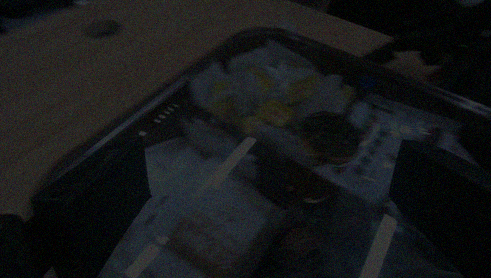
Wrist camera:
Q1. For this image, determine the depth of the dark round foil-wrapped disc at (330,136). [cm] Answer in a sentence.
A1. The camera is separated from the dark round foil-wrapped disc at (330,136) by 13.3 cm.

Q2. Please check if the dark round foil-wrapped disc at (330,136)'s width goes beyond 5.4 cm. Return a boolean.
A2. false

